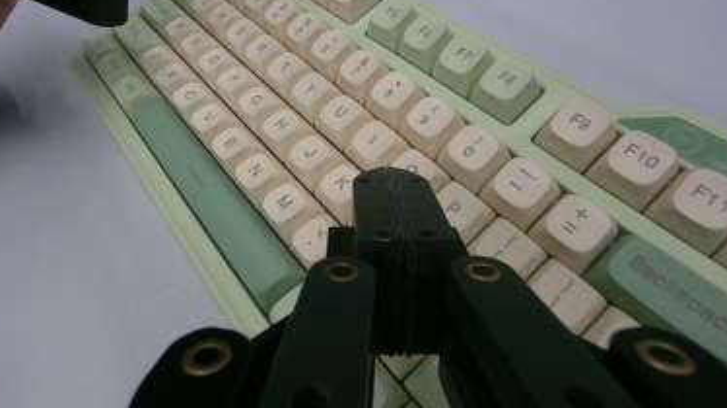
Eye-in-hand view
<question>Can the camera see the keys right now? Answer yes or no.</question>
<answer>yes</answer>
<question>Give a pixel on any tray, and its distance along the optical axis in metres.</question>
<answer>I can't find the tray in this picture.</answer>
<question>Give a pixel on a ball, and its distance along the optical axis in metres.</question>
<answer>I don't see a ball.</answer>
